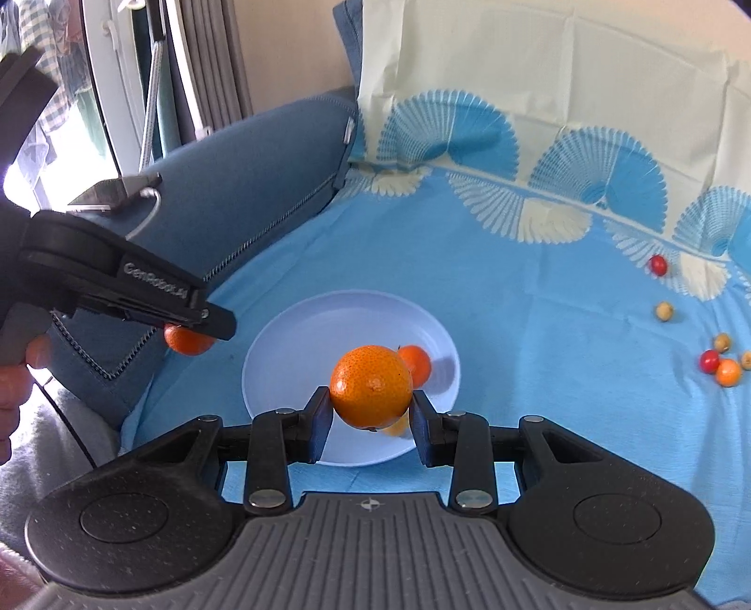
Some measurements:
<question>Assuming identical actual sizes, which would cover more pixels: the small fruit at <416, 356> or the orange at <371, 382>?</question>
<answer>the orange</answer>
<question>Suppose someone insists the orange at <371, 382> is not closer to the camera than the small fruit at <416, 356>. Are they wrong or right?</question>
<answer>wrong</answer>
